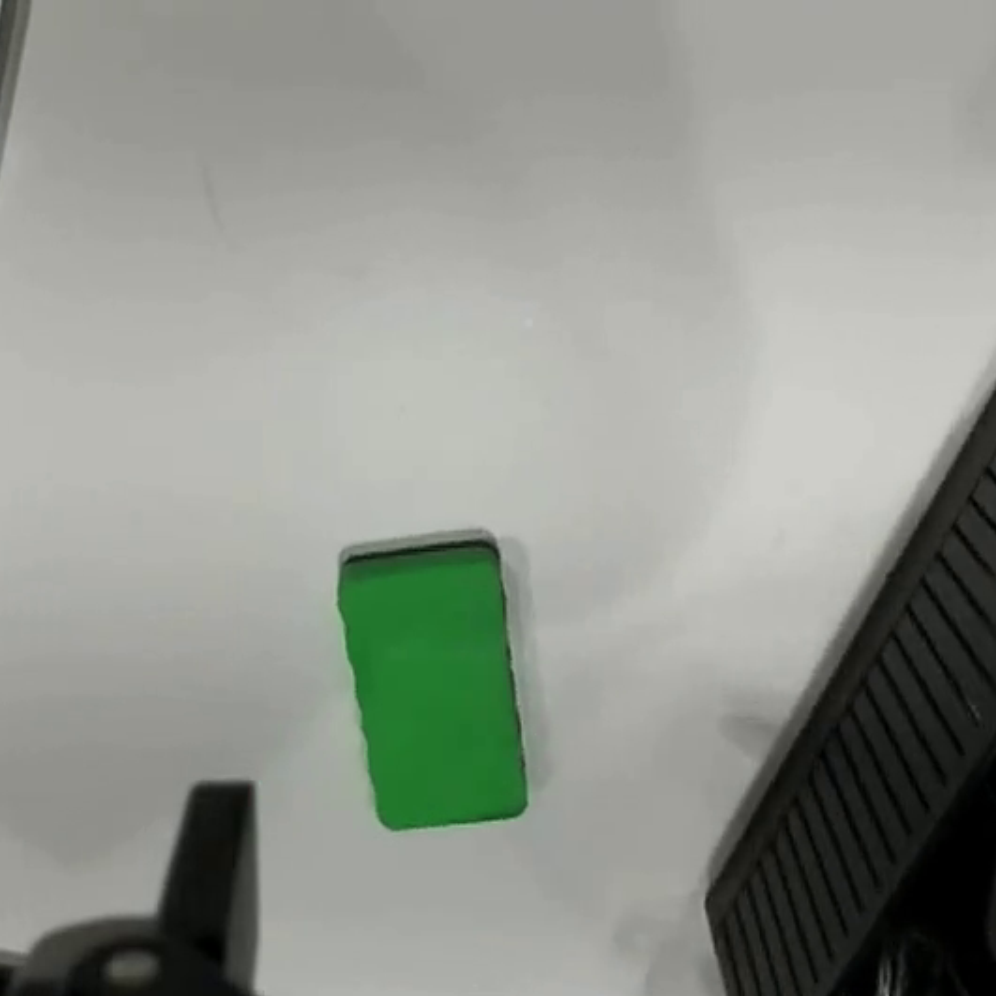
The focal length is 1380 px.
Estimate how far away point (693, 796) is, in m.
0.52
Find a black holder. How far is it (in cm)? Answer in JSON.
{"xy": [957, 715], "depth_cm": 39.5}
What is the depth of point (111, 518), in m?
0.47
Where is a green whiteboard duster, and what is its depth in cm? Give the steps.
Position in the image: (422, 612)
Endpoints: (356, 692), (512, 674)
Size in the image = √((512 - 356)² + (692 - 674)²) = 157 px
True size ≈ 5.4 cm
Depth = focal length · true size / size in the image = 1380 · 5.4 / 157 = 47.5 cm
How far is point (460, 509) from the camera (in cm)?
46.2
